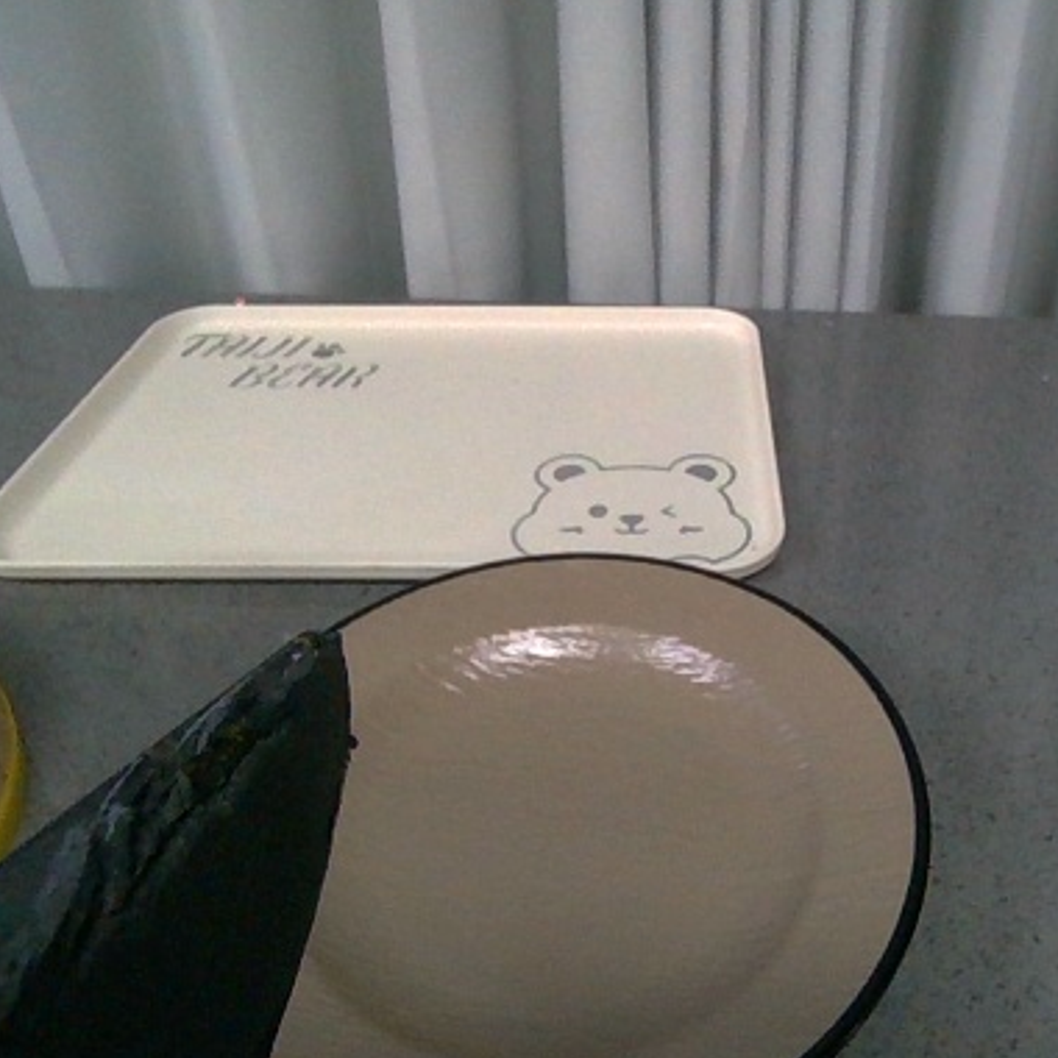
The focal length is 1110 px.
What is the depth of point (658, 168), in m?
0.697
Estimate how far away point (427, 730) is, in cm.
39.0
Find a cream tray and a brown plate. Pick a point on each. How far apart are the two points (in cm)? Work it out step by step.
Cream tray: at (391, 435), depth ≈ 60.1 cm
Brown plate: at (602, 856), depth ≈ 35.3 cm
Gap in the image plane ≈ 18.6 cm
Depth gap = 60.1 − 35.3 = 24.8 cm
Distance = √(gap in the image plane² + depth gap²) = √(18.6² + 24.8²) = 31.0 cm
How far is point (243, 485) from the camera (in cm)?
55.6
